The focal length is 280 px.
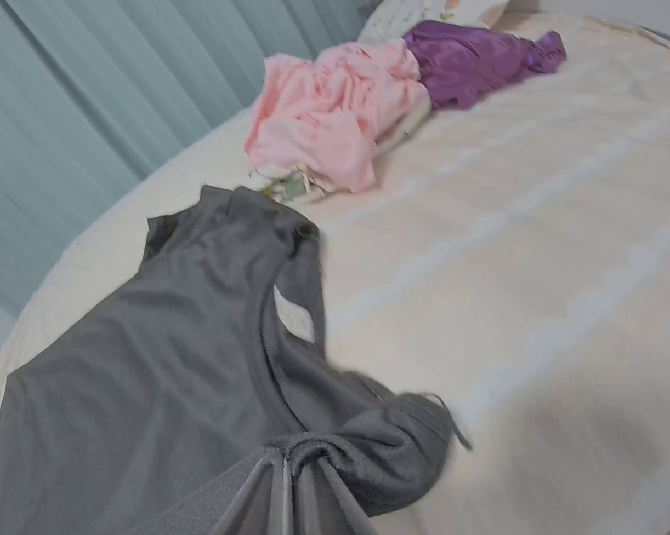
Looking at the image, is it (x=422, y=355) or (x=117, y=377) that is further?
(x=117, y=377)

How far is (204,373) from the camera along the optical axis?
16.1 centimetres

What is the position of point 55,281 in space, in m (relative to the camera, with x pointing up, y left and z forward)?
(-0.013, 0.930, 0.675)

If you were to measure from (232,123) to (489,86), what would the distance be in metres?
0.87

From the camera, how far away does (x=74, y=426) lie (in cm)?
16.7

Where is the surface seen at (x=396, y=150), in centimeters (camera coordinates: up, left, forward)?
(12.0, -6.5, 28.8)

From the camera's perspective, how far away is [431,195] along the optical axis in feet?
0.70

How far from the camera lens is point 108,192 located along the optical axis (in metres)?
1.29

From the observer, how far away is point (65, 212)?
4.069 ft

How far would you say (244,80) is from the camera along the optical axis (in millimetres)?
1251

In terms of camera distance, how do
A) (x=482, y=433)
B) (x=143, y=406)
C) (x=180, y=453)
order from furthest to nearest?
(x=143, y=406) → (x=180, y=453) → (x=482, y=433)

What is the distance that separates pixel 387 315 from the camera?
15.3 cm

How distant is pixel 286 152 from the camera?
26.6 centimetres

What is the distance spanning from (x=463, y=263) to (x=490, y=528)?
12.7cm

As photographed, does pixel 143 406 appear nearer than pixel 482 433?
No

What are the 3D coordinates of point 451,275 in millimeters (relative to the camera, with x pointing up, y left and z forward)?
(-4, -65, 155)

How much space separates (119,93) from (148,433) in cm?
163.4

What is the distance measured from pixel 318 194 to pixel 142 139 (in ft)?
4.93

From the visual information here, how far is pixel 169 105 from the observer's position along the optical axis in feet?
3.90

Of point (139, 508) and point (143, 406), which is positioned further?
point (143, 406)

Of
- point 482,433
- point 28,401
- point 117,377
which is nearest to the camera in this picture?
point 482,433

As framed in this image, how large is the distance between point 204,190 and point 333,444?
416mm

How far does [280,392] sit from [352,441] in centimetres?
5.7
